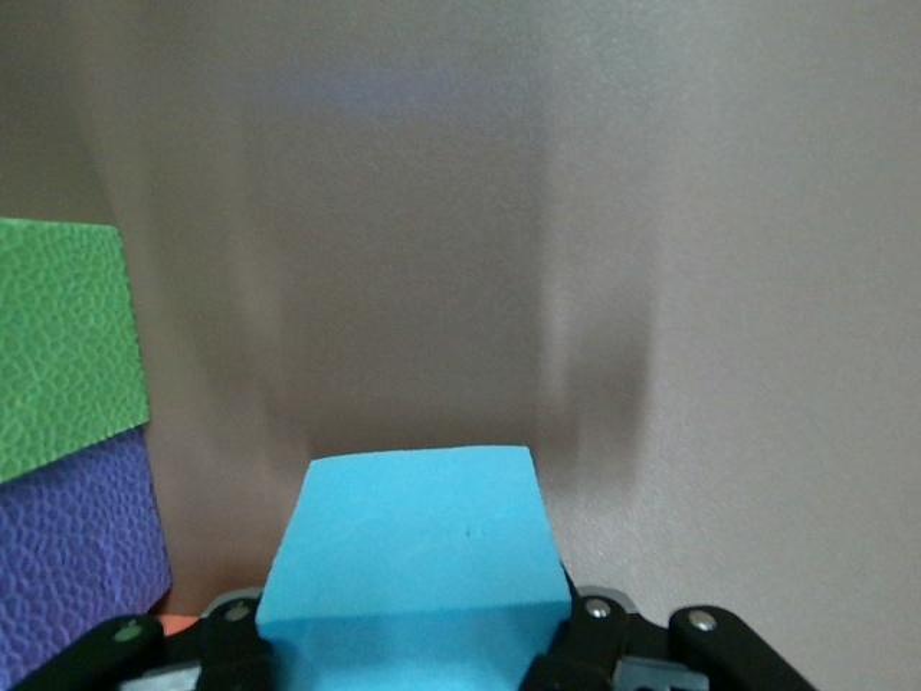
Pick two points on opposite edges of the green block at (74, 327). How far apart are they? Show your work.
Actual span ≈ 6.2 cm
Edge pixels: (74, 223), (74, 451)
Span in the image = 451 - 223 = 228 px
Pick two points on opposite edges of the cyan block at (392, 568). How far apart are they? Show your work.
Actual span ≈ 5.9 cm
Edge pixels: (272, 568), (561, 568)
Span in the image = 561 - 272 = 289 px
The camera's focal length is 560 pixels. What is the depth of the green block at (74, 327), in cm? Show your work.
Depth = focal length * actual span / span in the image = 560 * 6.2 / 228 = 15.2 cm
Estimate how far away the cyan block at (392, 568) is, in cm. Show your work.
Depth = focal length * actual span / span in the image = 560 * 5.9 / 289 = 11.4 cm
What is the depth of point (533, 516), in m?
0.127
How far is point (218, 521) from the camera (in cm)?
18.2
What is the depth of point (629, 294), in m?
0.159
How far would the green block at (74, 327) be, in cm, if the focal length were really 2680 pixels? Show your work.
Depth = focal length * actual span / span in the image = 2680 * 6.2 / 228 = 72.9 cm
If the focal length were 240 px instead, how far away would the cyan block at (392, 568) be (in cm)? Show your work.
Depth = focal length * actual span / span in the image = 240 * 5.9 / 289 = 4.9 cm
